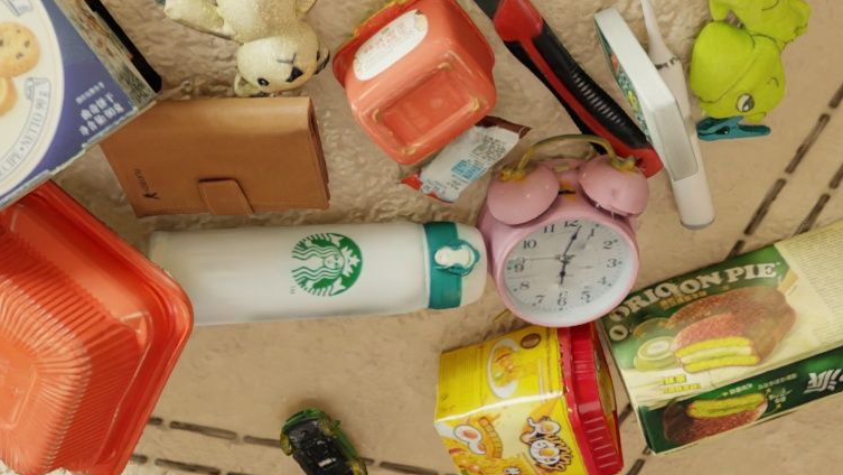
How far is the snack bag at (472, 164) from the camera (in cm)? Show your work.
Edges: (424, 193), (514, 123)
Physical span across the line of sight ≈ 7.7 cm
Span in the image = √((514 − 424)² + (193 − 123)²) = 114 px
Focal length ≈ 1030 px
Distance = focal length × physical span / span in the image = 1030 × 7.7 / 114 = 69.6 cm
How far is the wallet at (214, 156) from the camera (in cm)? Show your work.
Edges: (106, 159), (324, 154)
Physical span across the line of sight ≈ 13.7 cm
Span in the image = √((324 − 106)² + (159 − 154)²) = 218 px
Distance = focal length × physical span / span in the image = 1030 × 13.7 / 218 = 64.7 cm
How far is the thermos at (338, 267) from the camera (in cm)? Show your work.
Edges: (149, 259), (485, 244)
Physical span across the line of sight ≈ 23.0 cm
Span in the image = √((485 − 149)² + (259 − 244)²) = 336 px
Distance = focal length × physical span / span in the image = 1030 × 23.0 / 336 = 70.5 cm
